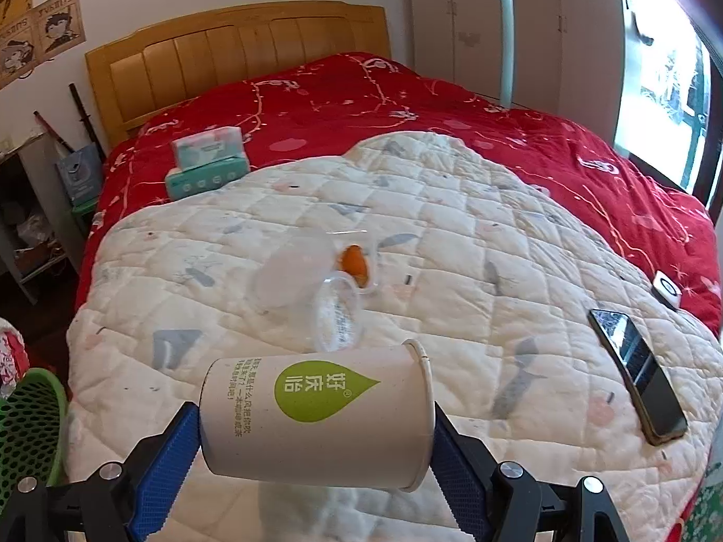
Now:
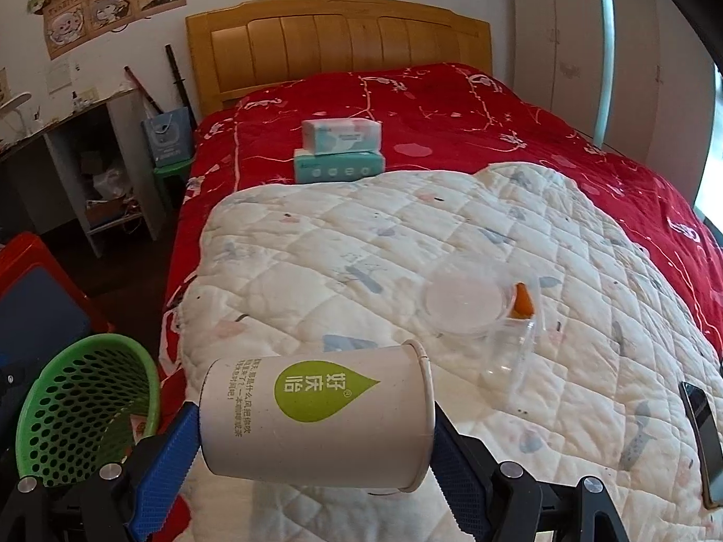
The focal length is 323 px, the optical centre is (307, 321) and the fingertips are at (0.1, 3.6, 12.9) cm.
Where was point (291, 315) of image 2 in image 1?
[133, 320]
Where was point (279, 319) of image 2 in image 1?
[124, 325]
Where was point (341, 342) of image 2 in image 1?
[169, 335]
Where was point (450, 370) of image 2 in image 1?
[274, 343]
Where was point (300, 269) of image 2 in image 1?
[148, 280]
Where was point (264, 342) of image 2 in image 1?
[113, 347]
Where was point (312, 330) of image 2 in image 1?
[147, 329]
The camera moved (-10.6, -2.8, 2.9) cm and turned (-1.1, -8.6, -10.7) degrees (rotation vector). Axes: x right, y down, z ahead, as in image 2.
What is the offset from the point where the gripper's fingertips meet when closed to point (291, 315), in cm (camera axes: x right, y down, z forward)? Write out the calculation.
Same point in image 1: (133, 320)
Lens distortion: too large to triangulate
Depth by eye ≈ 26.9 cm
Right of the camera = (x - centre x) × depth / focal length = (291 - 307) × 26.9 / 323 = -1.3 cm
Down from the camera = (y - centre y) × depth / focal length = (315 - 321) × 26.9 / 323 = -0.5 cm
From the fingertips = (right, down, depth) - fingertips = (-1.3, -0.5, 26.9) - (0.1, 3.6, 12.9) = (-1.4, -4.1, 14.0) cm
Would closing now pinch that exact spot? no
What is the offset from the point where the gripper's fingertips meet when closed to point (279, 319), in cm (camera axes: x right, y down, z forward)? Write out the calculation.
Same point in image 1: (124, 325)
Lens distortion: too large to triangulate
Depth by eye ≈ 26.7 cm
Right of the camera = (x - centre x) × depth / focal length = (279 - 307) × 26.7 / 323 = -2.3 cm
Down from the camera = (y - centre y) × depth / focal length = (319 - 321) × 26.7 / 323 = -0.2 cm
From the fingertips = (right, down, depth) - fingertips = (-2.3, -0.2, 26.7) - (0.1, 3.6, 12.9) = (-2.4, -3.8, 13.8) cm
Would closing now pinch that exact spot? no
